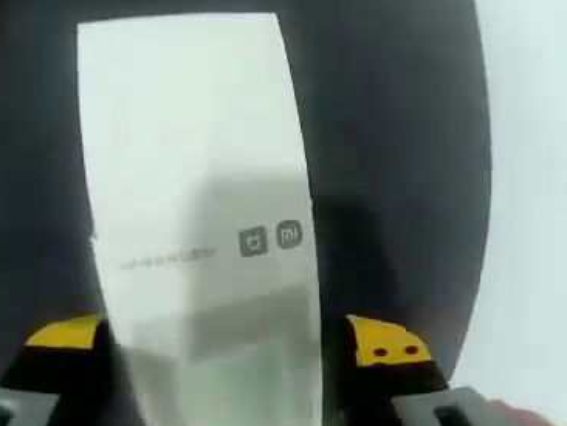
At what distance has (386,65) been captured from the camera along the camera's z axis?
202 mm

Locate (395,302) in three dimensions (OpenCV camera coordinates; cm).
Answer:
(8.4, 6.7, 22.5)

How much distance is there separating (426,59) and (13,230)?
295 mm

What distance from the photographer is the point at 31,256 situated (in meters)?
0.118

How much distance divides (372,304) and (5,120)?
0.240 m

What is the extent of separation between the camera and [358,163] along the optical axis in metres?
0.195

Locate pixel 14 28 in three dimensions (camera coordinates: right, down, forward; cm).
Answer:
(-12.8, -8.6, 9.8)

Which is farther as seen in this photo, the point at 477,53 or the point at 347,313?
the point at 477,53

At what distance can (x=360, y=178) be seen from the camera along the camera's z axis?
0.645ft

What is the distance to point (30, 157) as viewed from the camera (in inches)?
4.44

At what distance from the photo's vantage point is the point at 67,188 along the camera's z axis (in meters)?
0.123

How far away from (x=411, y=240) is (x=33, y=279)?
0.767 ft

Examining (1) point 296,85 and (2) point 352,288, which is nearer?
(1) point 296,85

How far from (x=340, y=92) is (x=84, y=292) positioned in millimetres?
178

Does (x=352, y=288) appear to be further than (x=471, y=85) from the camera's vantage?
No

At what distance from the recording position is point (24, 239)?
0.378ft

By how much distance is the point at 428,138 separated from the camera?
226 millimetres
